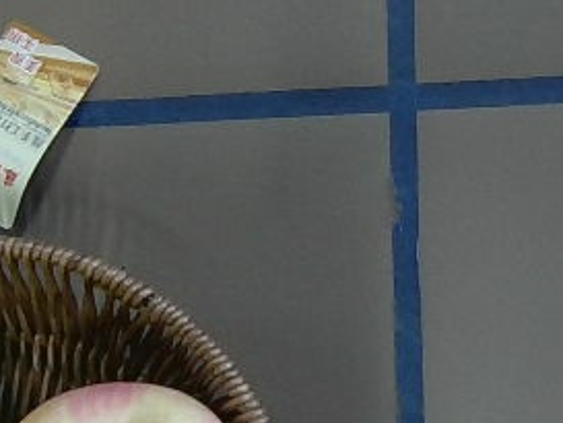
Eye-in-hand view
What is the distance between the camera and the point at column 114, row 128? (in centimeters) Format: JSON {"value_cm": 37.4}
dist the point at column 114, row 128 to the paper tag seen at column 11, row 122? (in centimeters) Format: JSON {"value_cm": 3.8}
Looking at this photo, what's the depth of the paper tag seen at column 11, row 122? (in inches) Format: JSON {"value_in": 14.7}
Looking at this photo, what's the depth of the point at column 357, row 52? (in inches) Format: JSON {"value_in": 14.0}
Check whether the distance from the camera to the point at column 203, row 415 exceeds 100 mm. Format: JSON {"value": true}
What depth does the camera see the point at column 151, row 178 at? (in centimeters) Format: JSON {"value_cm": 37.0}
